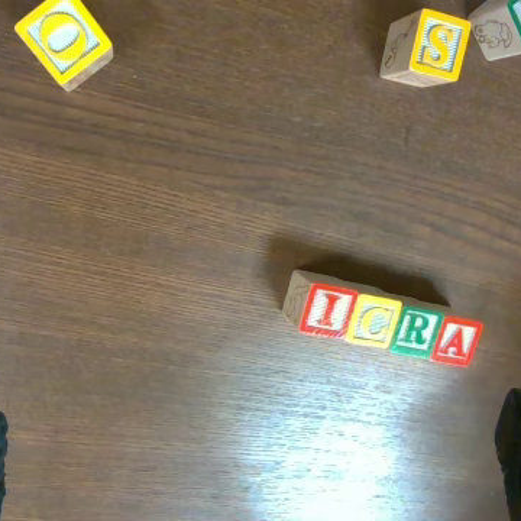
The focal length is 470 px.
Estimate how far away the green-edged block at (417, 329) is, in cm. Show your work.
True size ≈ 2.9 cm
Edge pixels: (410, 354), (424, 310)
Size in the image = sqrt((424 - 410)^2 + (354 - 310)^2) = 46 px
Distance from the camera = focal length * true size / size in the image = 470 * 2.9 / 46 = 29.6 cm
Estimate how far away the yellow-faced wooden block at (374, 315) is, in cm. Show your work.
True size ≈ 3.0 cm
Edge pixels: (368, 345), (379, 297)
Size in the image = sqrt((379 - 368)^2 + (345 - 297)^2) = 49 px
Distance from the camera = focal length * true size / size in the image = 470 * 3.0 / 49 = 28.8 cm
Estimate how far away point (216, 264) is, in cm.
27.7
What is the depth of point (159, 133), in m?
0.254
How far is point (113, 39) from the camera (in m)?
0.239
